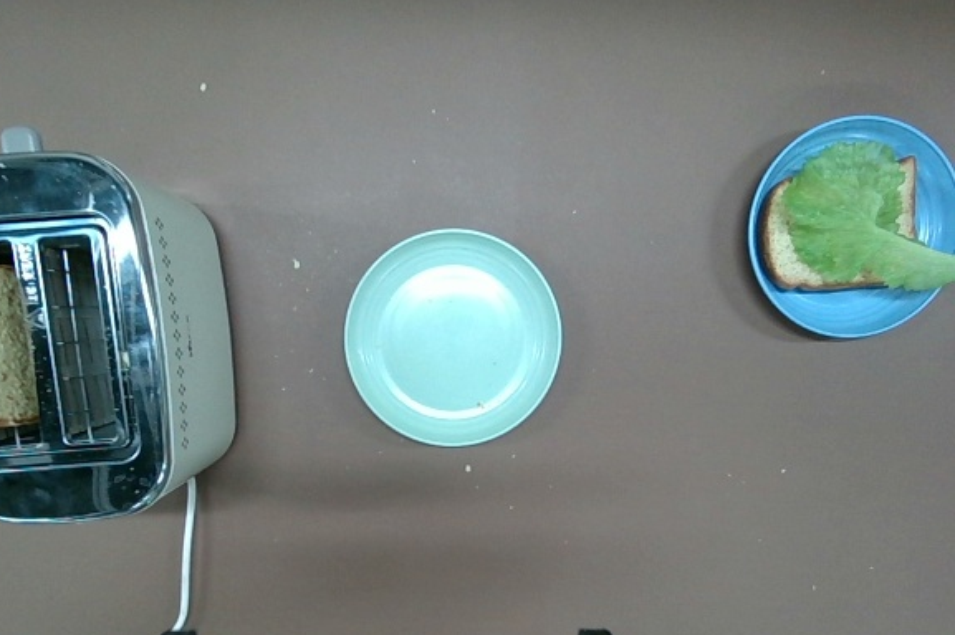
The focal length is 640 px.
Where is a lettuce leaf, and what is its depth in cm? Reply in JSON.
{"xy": [843, 202], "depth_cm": 55.7}
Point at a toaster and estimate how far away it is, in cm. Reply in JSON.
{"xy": [115, 260], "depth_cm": 41.8}
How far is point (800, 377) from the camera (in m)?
0.619
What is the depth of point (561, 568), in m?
0.640
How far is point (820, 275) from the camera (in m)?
0.584
